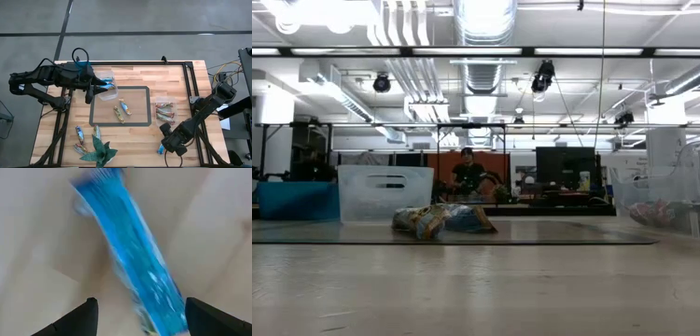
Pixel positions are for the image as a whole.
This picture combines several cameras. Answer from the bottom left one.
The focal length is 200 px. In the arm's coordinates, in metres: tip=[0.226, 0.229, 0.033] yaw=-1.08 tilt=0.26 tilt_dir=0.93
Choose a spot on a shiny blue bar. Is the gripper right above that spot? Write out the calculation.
Shiny blue bar: pixel (131, 263)
Spot straight below the gripper: (147, 303)
Offset right in the image: about -0.010 m
Offset up in the image: about 0.024 m
Image right, in the arm's axes = (cos(yaw), sin(yaw)) = (cos(-1.08), sin(-1.08)) = (0.471, -0.882)
Image up, in the arm's axes = (-sin(yaw), cos(yaw)) = (0.882, 0.471)
Move = offset right * image right + offset up * image up = -0.010 * (0.471, -0.882) + 0.024 * (0.882, 0.471) = (0.016, 0.020) m
New position = tip + move = (0.226, 0.229) + (0.016, 0.020) = (0.242, 0.249) m
Distance to move = sqrt(0.016^2 + 0.020^2) = 0.026 m
Lined up (within 0.02 m)? 0.026 >= 0.02, so no
